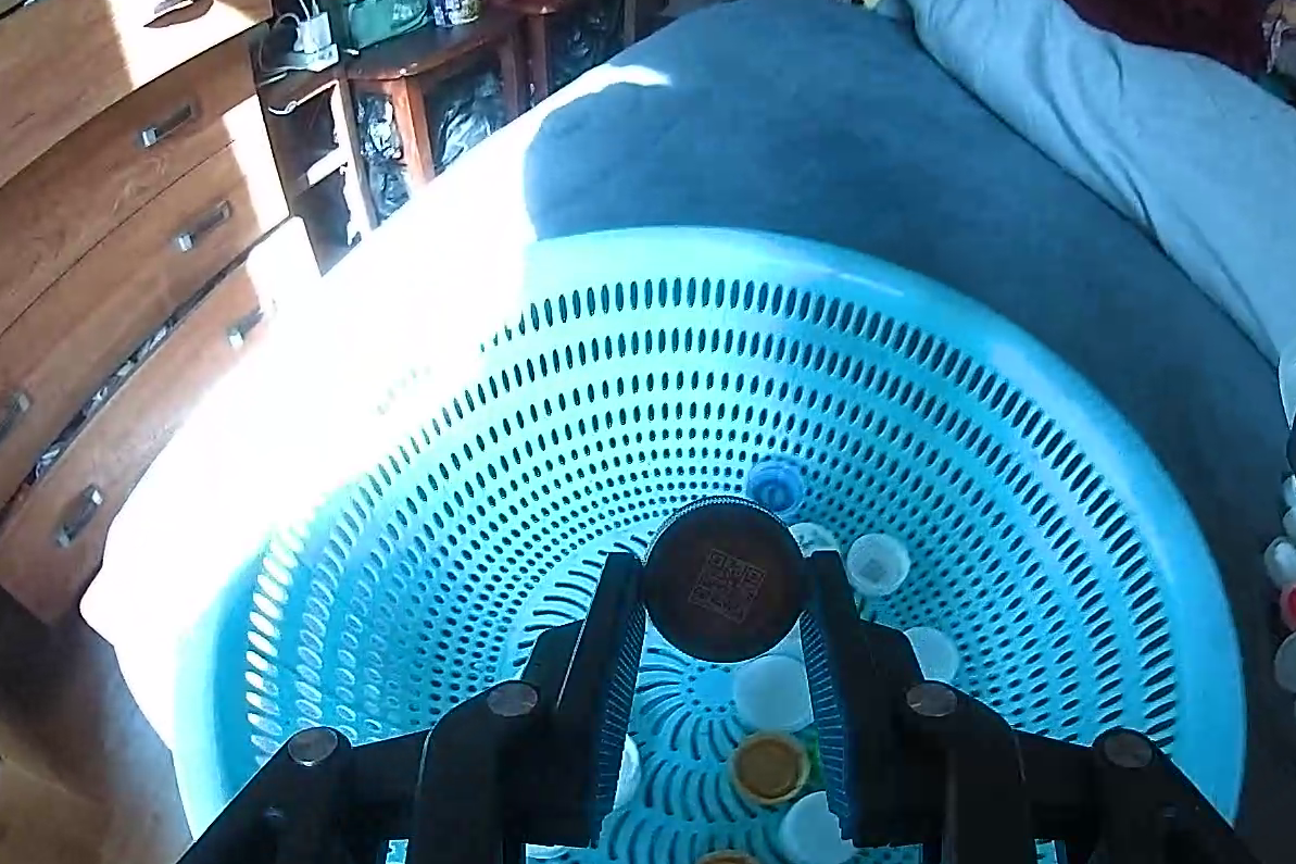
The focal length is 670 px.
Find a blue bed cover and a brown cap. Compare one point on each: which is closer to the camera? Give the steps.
Blue bed cover: at (822, 128), depth ~ 65.3 cm
Brown cap: at (727, 592), depth ~ 10.7 cm
Compare the depths: 10.7 < 65.3
Closer: brown cap
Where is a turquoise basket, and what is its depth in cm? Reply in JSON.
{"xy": [1094, 454], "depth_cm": 23.4}
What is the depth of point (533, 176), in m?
0.52
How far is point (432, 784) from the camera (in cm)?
6.0
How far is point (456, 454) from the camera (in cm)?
26.1
